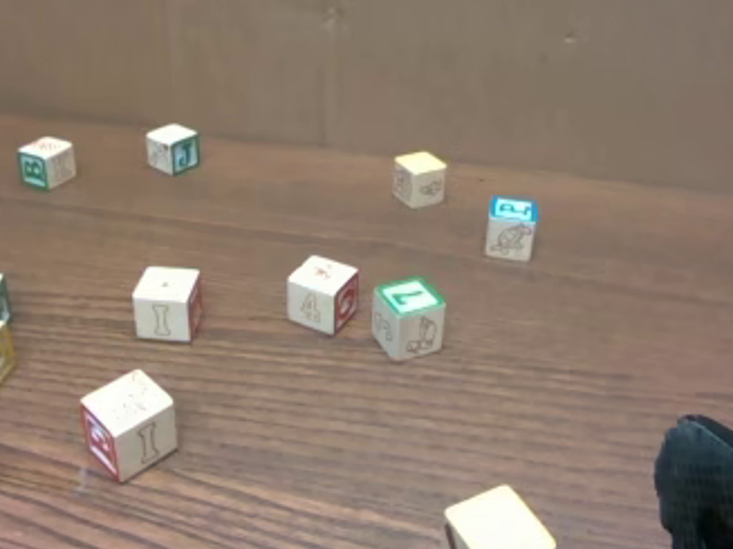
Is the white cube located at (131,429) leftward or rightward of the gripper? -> Left
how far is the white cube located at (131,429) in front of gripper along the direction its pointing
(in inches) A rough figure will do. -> 6 inches
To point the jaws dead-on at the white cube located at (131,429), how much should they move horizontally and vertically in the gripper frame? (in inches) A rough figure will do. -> Left: 3 inches, down: 6 inches
